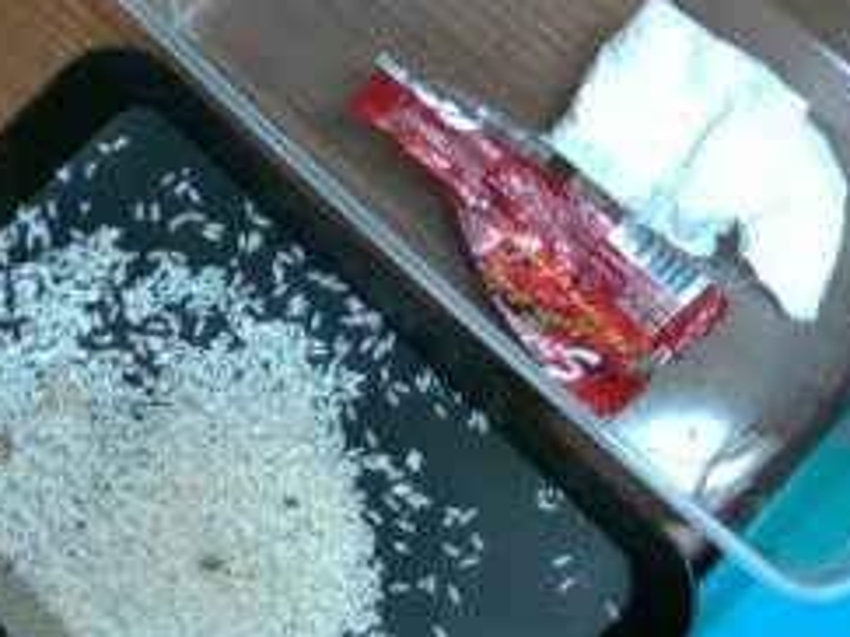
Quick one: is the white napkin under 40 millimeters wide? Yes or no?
No.
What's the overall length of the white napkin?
98 millimeters.
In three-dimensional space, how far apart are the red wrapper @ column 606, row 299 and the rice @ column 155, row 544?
175 millimeters.
